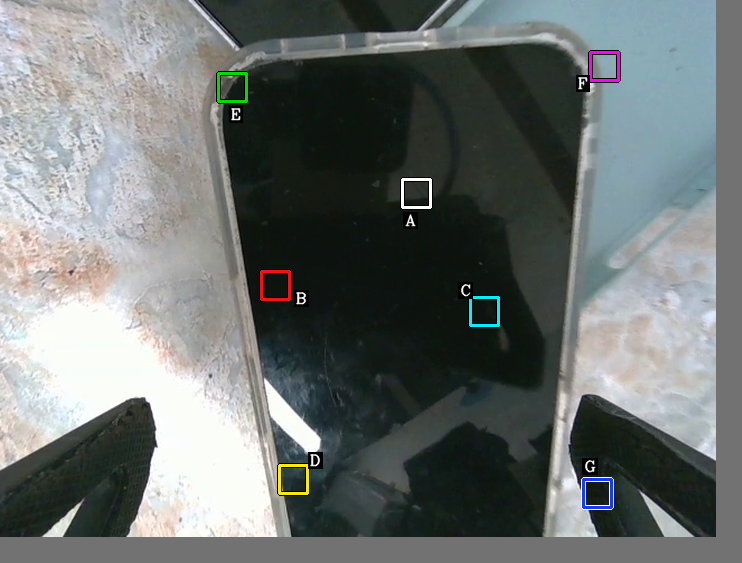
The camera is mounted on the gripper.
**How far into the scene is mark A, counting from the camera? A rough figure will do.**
Maybe 0.09m.

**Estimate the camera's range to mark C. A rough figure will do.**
Mark C sits about 0.10m away.

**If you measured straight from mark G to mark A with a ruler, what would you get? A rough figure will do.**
0.07m or so.

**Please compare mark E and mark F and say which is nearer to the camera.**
Mark E is nearer.

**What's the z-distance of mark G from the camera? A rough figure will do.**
Estimated at 0.08m.

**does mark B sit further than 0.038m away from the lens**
yes

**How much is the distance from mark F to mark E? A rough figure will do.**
About 0.09m, straight-line.

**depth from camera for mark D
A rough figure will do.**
Mark D sits about 0.11m away.

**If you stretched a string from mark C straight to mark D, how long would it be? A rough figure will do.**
approx 0.06m

